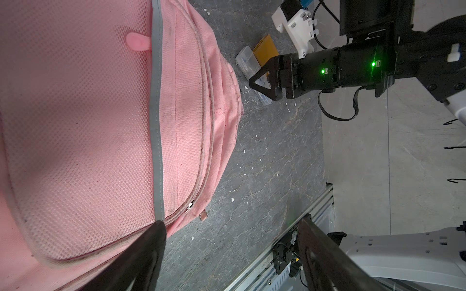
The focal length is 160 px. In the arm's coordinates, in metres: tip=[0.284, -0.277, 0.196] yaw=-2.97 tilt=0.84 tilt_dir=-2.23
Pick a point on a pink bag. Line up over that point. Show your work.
Pink bag: at (105, 109)
Going straight down, the gripper lands at: (169, 194)
Gap right in the picture ≈ -0.056 m
Gap up in the picture ≈ 0.075 m
Picture right, in the arm's axes = (cos(yaw), sin(yaw)) = (cos(-2.97), sin(-2.97)) = (-0.985, -0.171)
Picture up, in the arm's axes = (-sin(yaw), cos(yaw)) = (0.171, -0.985)
Move = gap right × picture right + gap up × picture up = -0.056 × (-0.985, -0.171) + 0.075 × (0.171, -0.985) = (0.068, -0.064) m
Goal = tip + move = (0.284, -0.277) + (0.068, -0.064) = (0.352, -0.341) m
Distance to move = √(0.068² + (-0.064)²) = 0.093 m
Already lined up (within 0.02 m)? 0.093 ≥ 0.02, so no
